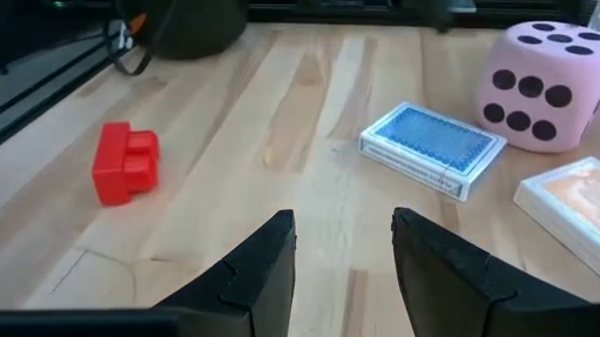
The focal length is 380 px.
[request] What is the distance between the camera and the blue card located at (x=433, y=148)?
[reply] Roughly 27.6 cm.
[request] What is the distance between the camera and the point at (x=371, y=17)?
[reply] Roughly 52.7 cm.
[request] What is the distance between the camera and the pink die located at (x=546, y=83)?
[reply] Roughly 25.8 cm.
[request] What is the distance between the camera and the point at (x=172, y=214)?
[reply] Roughly 26.6 cm.
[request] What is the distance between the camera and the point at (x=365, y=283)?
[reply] Roughly 21.5 cm.
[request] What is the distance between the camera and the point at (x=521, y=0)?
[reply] Roughly 52.4 cm.
